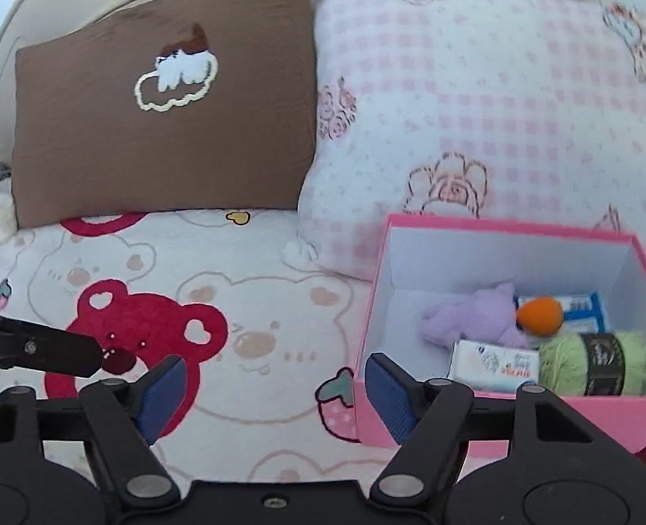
What is the depth value of pixel <301, 170>, in inches? -> ~23.1 inches
If I drew a straight line from pixel <54, 177> to pixel <597, 296>, how long would it be, in inches? -> ~33.4 inches
Tell me the distance between the camera and pixel <54, 6>. Use inches. -> ~25.1 inches
What depth would a depth sensor at the camera report for pixel <392, 28>, in inches? -> ~18.2 inches
